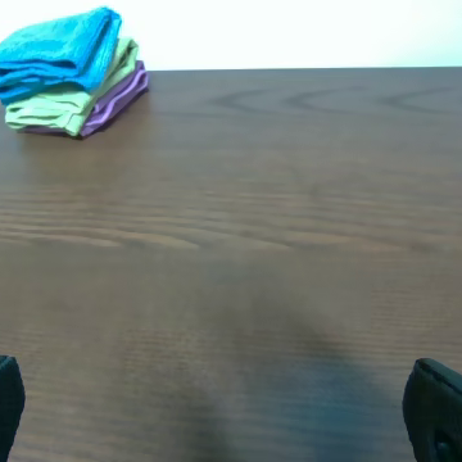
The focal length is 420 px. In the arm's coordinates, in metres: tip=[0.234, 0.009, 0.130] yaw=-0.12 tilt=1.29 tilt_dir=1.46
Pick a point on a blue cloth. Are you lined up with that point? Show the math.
Blue cloth: pixel (53, 45)
Where the gripper would land if lowered vertically: below the picture
Error right in the picture: about -0.162 m
Error up in the picture: about 0.390 m
Picture right, in the arm's axes = (cos(yaw), sin(yaw)) = (cos(-0.12), sin(-0.12)) = (0.993, -0.120)
Picture up, in the arm's axes = (-sin(yaw), cos(yaw)) = (0.120, 0.993)
Move = error right * picture right + error up * picture up = -0.162 * (0.993, -0.120) + 0.390 * (0.120, 0.993) = (-0.114, 0.407) m
Goal = tip + move = (0.234, 0.009) + (-0.114, 0.407) = (0.120, 0.416) m
Length of the move = sqrt((-0.114)^2 + 0.407^2) = 0.423 m
Lined up (within 0.02 m)? 0.423 >= 0.02, so no
